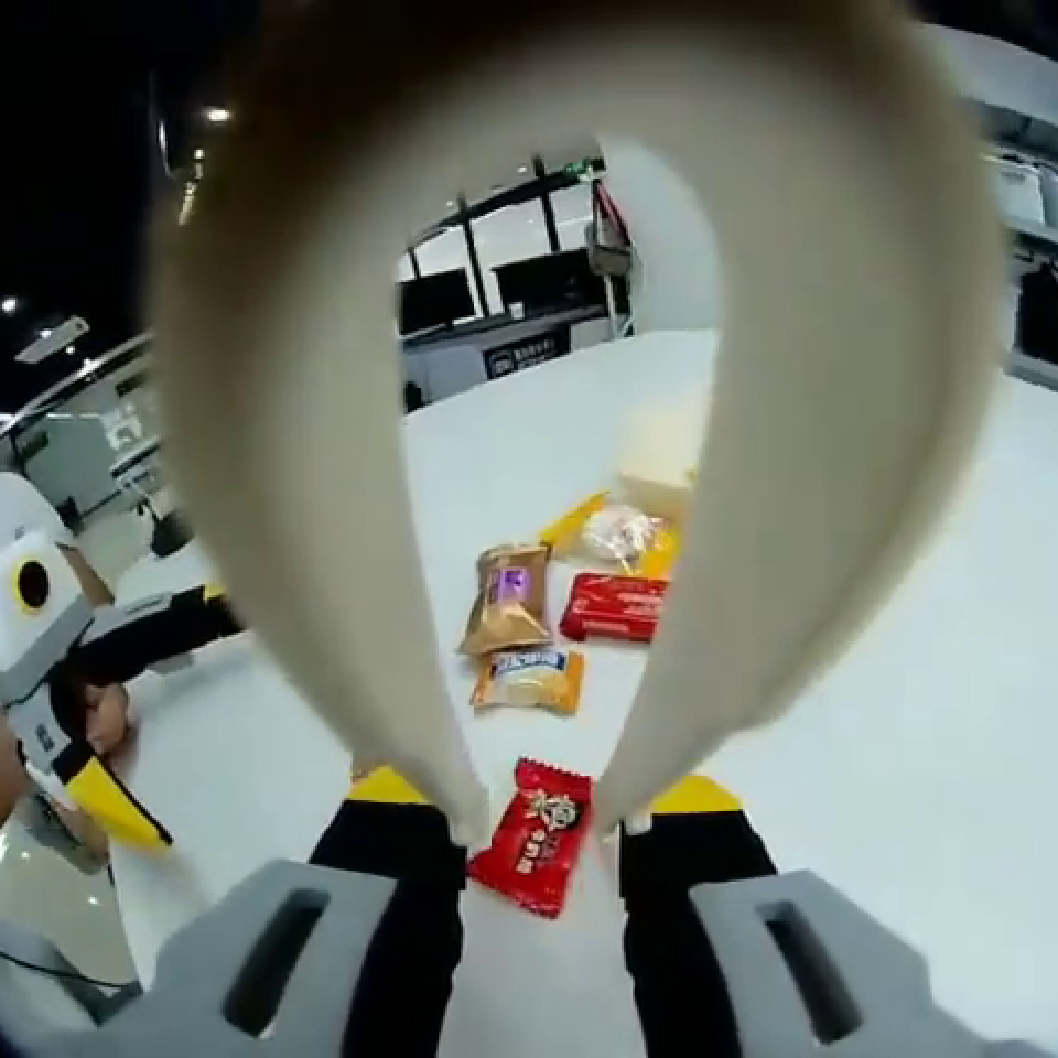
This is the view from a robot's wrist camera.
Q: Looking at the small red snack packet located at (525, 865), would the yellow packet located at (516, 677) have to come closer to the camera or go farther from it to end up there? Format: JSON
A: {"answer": "closer"}
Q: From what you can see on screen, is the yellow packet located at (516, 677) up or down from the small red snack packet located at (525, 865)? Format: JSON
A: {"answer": "up"}
